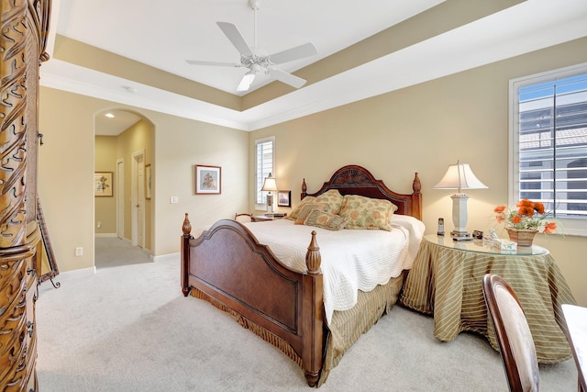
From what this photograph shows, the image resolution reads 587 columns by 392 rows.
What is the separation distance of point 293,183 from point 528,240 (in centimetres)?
339

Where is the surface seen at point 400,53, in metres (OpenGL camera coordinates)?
(1.16, 1.54, -2.80)

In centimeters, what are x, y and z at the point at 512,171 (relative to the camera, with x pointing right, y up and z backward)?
(220, 25, -259)

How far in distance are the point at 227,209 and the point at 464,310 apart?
4358mm

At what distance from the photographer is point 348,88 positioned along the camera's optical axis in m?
3.74

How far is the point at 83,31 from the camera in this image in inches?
115

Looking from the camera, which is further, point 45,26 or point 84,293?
point 84,293

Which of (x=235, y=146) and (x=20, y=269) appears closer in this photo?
(x=20, y=269)

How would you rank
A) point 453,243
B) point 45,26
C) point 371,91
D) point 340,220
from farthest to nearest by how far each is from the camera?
point 371,91 > point 340,220 > point 453,243 > point 45,26

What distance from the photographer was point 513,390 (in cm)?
74

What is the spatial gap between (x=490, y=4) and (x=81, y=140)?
16.4 feet

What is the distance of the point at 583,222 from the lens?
89.7 inches

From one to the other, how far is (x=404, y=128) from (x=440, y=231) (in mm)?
1413

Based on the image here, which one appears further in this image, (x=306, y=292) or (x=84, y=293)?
(x=84, y=293)

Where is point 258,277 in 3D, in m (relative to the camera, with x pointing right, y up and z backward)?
(-0.29, -0.67, -2.10)

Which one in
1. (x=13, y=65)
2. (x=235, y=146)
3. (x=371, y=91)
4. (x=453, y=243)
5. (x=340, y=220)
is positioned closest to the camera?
(x=13, y=65)

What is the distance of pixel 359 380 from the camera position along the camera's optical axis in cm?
168

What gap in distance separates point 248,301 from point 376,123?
9.39 feet

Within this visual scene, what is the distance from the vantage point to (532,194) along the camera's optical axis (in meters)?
2.50

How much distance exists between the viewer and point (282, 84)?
13.2 feet

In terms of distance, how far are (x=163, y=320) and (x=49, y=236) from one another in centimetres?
225

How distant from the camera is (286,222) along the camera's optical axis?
353cm

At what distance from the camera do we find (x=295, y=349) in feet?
5.93
